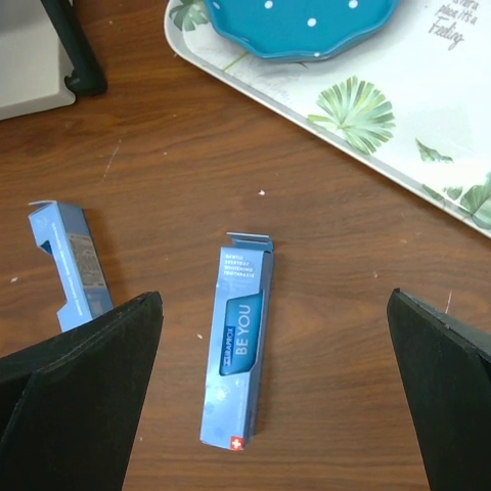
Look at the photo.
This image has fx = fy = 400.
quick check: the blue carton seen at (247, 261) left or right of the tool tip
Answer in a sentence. To center on the blue carton seen at (247, 261), the arm must translate left.
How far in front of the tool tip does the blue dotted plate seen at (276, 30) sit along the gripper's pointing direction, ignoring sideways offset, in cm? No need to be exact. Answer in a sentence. The approach depth from the fingertips to the blue dotted plate seen at (276, 30) is about 29 centimetres.
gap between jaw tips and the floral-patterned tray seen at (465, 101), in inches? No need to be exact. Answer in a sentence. The separation between the fingertips and the floral-patterned tray seen at (465, 101) measures 10 inches.
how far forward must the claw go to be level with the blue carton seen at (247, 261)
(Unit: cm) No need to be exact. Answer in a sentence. Along the tool axis, the blue carton seen at (247, 261) sits beyond the tool tip by 12 centimetres.
